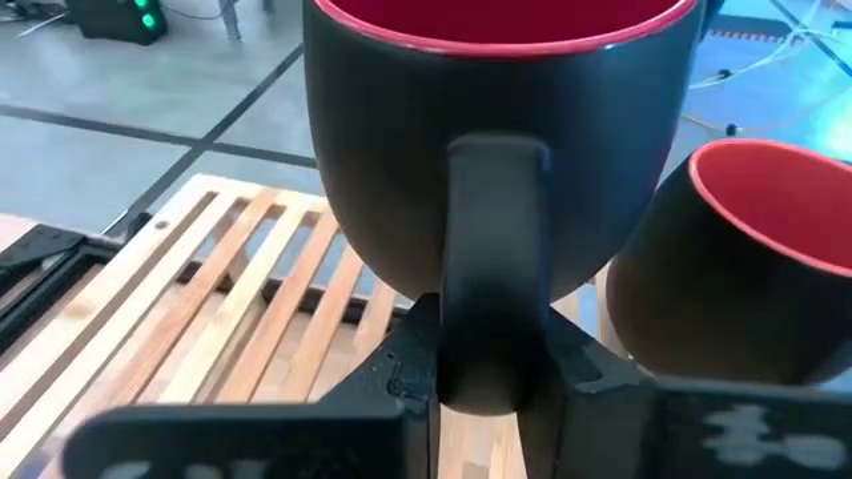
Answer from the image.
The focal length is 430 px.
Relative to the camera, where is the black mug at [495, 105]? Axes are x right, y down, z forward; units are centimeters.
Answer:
[1.2, -2.4, 7.6]
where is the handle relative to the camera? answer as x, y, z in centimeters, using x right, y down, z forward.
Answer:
[1.1, 0.9, 7.1]
